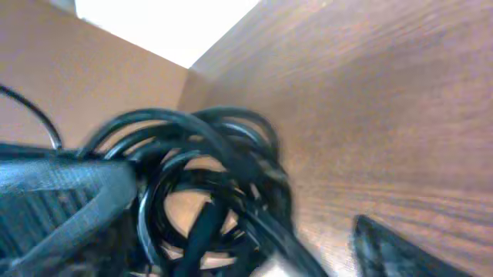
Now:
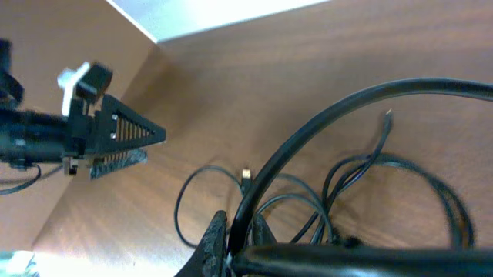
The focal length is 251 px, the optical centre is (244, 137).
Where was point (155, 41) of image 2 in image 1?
[188, 67]
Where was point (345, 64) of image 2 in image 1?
out of view
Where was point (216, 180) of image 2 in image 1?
hidden
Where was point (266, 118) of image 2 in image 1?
[320, 85]
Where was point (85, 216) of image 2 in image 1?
hidden
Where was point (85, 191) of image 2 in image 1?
hidden
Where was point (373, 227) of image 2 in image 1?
out of view
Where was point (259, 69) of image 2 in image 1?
[293, 34]
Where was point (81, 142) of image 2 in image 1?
moved
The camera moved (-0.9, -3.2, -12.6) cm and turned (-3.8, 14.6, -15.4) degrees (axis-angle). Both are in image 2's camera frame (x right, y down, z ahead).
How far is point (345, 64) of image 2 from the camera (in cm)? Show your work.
Match in image 1: out of view, so can't triangulate
Depth by eye ≈ 38.5 cm
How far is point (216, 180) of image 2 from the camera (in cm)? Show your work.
Match in image 1: hidden, so can't triangulate
Depth by eye ≈ 43.4 cm
